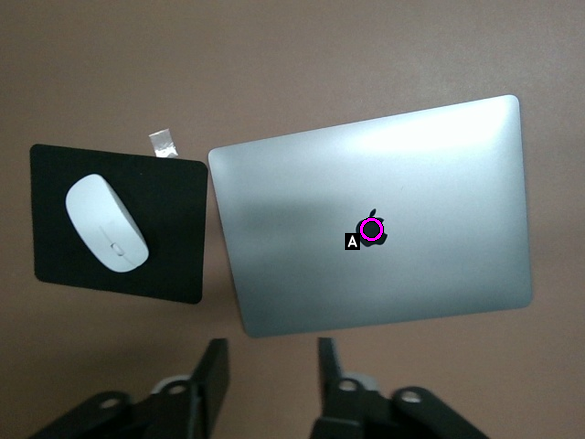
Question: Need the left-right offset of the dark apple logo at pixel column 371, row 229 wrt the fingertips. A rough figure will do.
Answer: 9cm right

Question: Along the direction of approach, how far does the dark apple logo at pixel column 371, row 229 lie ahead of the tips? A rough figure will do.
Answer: approximately 20cm

